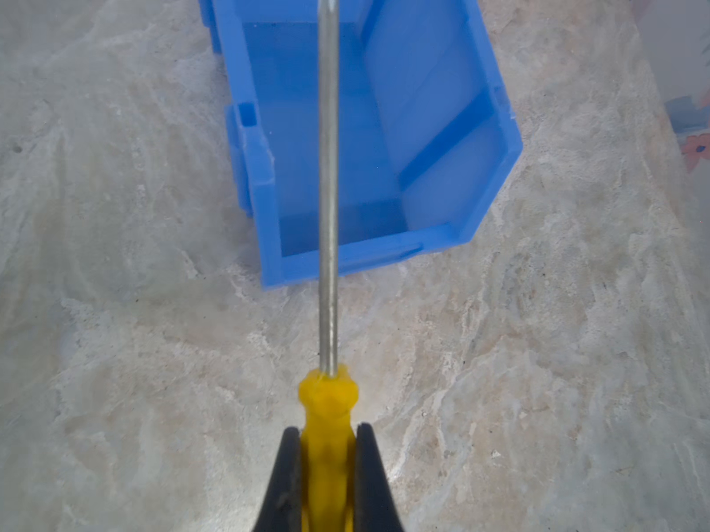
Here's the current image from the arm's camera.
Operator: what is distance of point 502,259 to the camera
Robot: 30.8 cm
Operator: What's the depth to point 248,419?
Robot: 21.0 cm
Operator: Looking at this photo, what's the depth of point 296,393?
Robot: 22.5 cm
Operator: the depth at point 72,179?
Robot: 19.5 cm
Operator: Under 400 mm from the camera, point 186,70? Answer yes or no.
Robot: yes
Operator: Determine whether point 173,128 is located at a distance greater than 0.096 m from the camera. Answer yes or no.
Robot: yes
